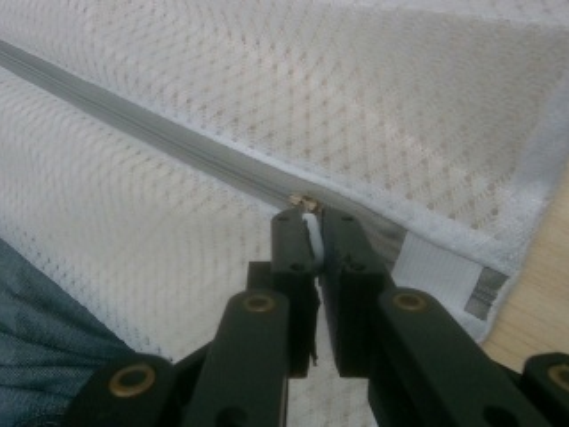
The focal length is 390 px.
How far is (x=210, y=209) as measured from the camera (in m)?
0.17

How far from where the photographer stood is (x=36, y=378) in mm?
317

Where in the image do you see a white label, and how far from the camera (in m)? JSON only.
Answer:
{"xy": [445, 274], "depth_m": 0.128}

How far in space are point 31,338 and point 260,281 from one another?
0.34 meters

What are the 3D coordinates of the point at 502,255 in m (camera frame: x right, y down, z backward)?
(0.069, 0.013, -0.123)

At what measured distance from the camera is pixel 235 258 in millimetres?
168

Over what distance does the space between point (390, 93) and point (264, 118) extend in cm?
5.4

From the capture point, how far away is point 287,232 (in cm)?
10.1

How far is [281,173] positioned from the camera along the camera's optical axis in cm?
16.6

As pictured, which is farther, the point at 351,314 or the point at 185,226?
the point at 185,226

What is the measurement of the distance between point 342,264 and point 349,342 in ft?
0.05

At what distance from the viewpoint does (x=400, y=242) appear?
0.14 m

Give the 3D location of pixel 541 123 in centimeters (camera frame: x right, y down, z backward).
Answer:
(7.7, -2.7, -11.7)

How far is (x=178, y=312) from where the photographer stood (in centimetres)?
17.5

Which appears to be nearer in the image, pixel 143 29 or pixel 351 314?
pixel 351 314

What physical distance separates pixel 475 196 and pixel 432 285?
0.03 metres

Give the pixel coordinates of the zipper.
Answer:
[121, 120]

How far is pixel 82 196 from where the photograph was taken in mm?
196

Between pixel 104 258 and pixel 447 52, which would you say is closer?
pixel 447 52
